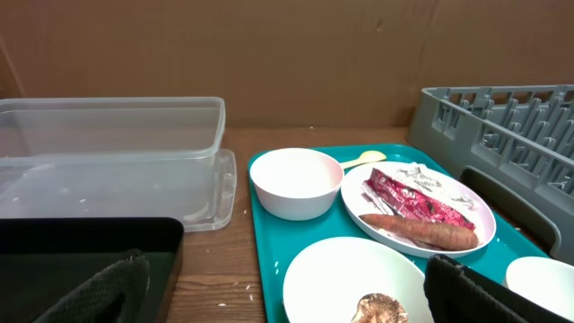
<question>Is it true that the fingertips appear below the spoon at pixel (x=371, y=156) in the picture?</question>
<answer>yes</answer>
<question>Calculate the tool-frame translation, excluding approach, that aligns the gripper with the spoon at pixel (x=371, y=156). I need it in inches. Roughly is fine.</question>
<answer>right by 5 in; down by 5 in</answer>
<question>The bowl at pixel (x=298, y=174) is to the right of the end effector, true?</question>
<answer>yes</answer>
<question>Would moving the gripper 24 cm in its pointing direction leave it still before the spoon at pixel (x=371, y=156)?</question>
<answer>yes</answer>
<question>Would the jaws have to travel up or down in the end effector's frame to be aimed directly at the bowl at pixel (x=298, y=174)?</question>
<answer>down</answer>
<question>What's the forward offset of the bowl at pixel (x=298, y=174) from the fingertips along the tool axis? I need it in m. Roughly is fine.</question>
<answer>about 0.29 m</answer>
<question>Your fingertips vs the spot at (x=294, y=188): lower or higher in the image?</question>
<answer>lower</answer>
